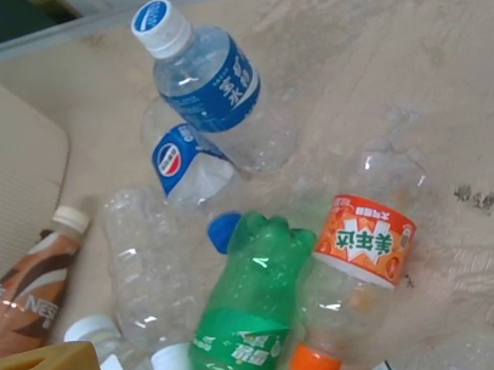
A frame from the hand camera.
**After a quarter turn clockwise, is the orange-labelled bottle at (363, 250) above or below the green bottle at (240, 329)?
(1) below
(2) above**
1

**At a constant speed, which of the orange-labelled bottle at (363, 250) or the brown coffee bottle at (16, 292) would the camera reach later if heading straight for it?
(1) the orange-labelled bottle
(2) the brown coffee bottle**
2

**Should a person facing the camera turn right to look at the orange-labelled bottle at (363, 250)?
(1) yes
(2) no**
2

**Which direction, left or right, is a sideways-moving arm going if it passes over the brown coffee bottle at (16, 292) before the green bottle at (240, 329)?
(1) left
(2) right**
2

